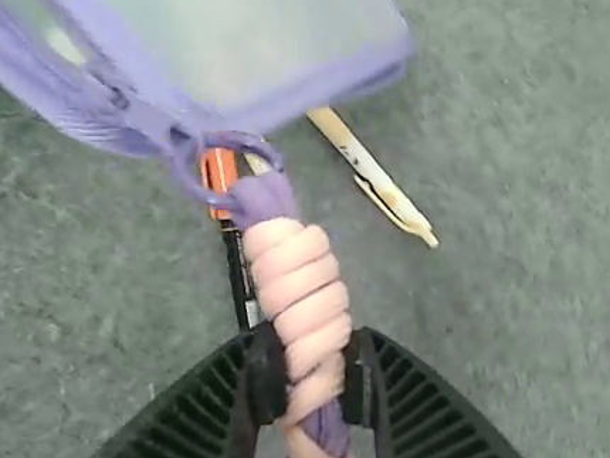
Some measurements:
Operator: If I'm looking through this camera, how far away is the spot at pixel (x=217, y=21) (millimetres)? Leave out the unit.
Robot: 307
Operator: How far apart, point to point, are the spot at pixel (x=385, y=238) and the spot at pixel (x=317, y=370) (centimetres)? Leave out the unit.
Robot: 21.4
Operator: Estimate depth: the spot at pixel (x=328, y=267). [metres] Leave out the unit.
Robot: 0.132
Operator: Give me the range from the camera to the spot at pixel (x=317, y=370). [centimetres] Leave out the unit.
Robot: 12.8
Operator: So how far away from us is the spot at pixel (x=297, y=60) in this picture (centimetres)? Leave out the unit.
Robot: 32.1
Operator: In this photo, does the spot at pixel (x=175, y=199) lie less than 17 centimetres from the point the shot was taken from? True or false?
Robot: False
